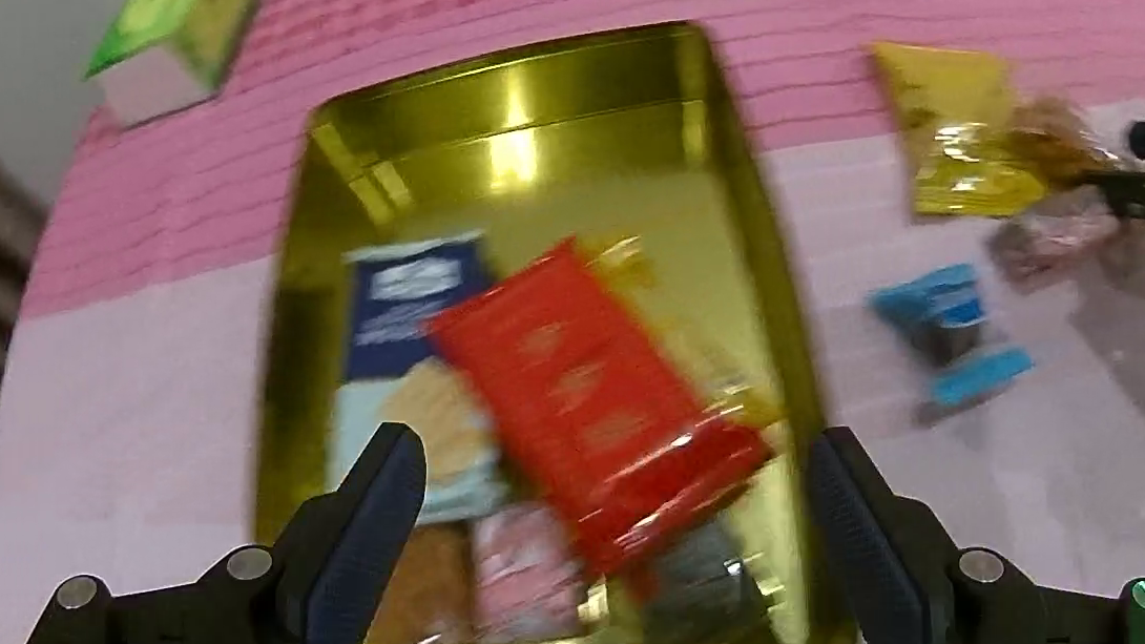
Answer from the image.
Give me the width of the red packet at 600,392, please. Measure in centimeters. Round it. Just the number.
6
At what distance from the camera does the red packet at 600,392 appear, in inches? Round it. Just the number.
7
